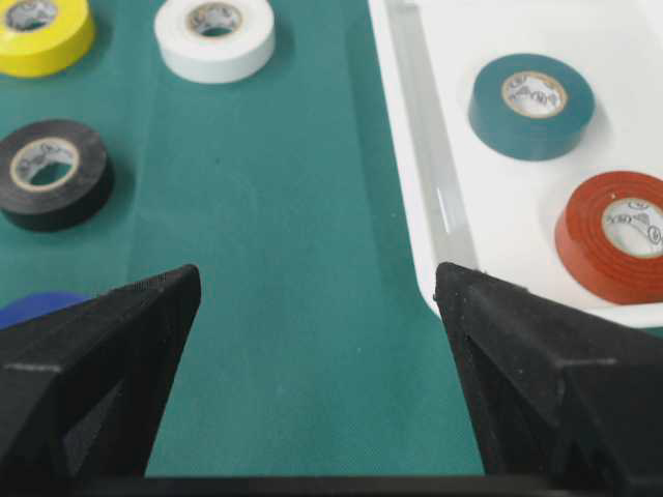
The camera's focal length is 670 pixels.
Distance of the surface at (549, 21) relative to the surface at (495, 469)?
408 mm
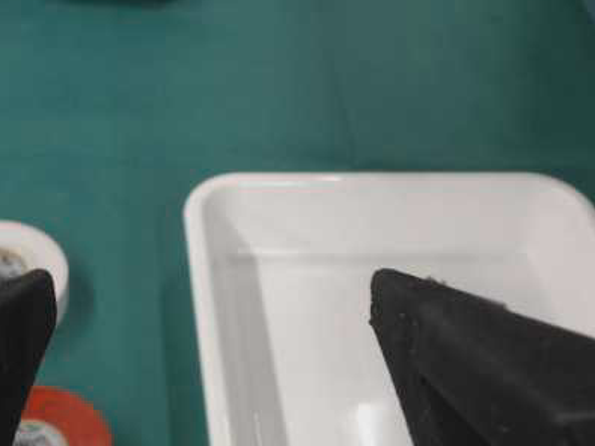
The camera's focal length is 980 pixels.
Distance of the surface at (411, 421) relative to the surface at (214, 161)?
455 mm
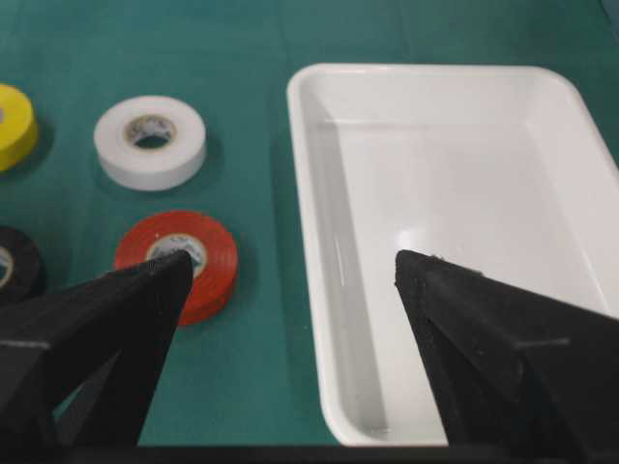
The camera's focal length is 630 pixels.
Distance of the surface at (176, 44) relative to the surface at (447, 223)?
270 mm
